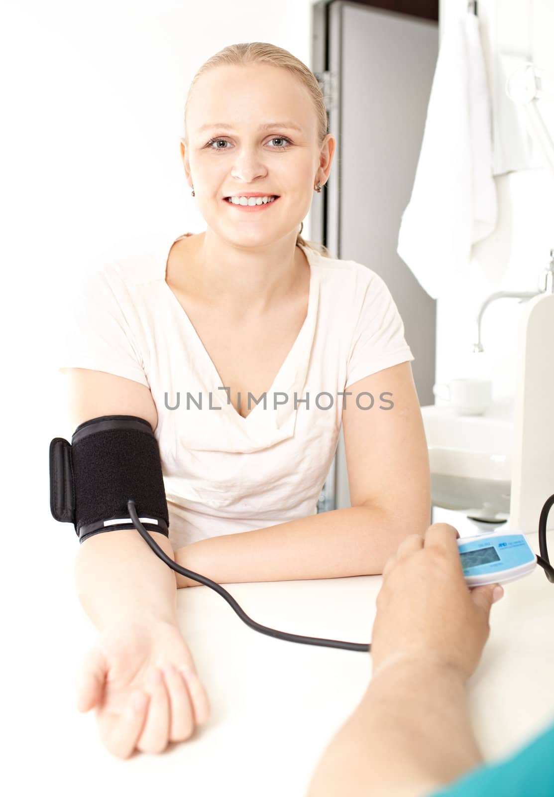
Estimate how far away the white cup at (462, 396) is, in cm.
178.9
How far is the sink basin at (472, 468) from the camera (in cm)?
161.5
